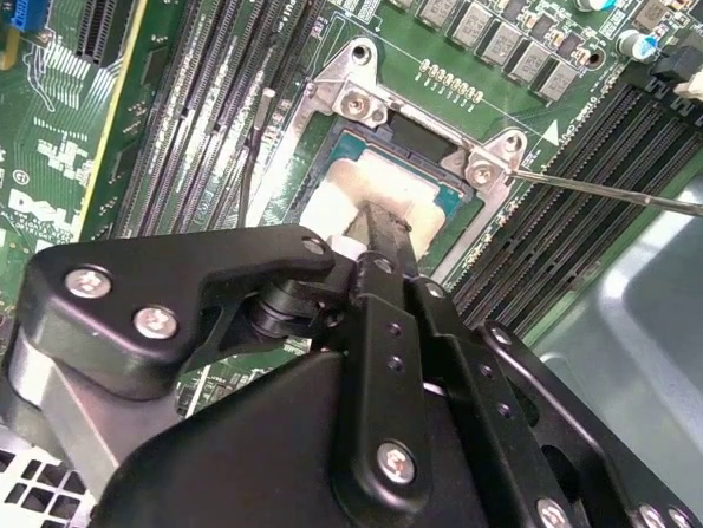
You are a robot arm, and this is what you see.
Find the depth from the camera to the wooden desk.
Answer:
Not in the image
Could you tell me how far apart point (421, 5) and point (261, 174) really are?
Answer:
7.0 centimeters
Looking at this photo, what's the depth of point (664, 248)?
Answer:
16.8 centimeters
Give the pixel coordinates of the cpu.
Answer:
(386, 177)
